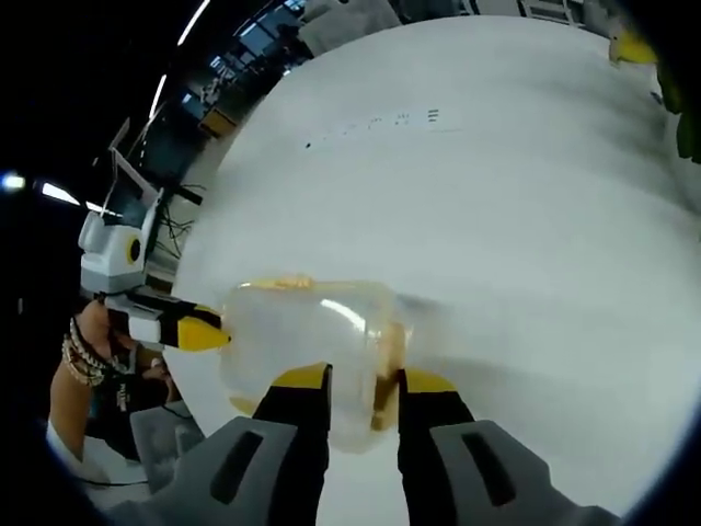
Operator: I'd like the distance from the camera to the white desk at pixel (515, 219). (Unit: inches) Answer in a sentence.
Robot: The z-distance from the camera to the white desk at pixel (515, 219) is 6.3 inches.
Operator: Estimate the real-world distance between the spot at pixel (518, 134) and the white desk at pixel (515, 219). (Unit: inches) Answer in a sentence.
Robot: The spot at pixel (518, 134) and the white desk at pixel (515, 219) are 4.3 inches apart.
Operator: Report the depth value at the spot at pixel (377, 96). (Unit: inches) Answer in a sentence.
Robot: The camera's distance to the spot at pixel (377, 96) comes out to 12.1 inches.
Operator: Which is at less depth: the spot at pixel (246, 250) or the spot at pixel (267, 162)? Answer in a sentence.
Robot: Of the spot at pixel (246, 250) and the spot at pixel (267, 162), nearest the camera position is the spot at pixel (246, 250).
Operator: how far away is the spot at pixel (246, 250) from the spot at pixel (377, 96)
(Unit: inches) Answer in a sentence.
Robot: Between the spot at pixel (377, 96) and the spot at pixel (246, 250), the distance is 13.0 inches.
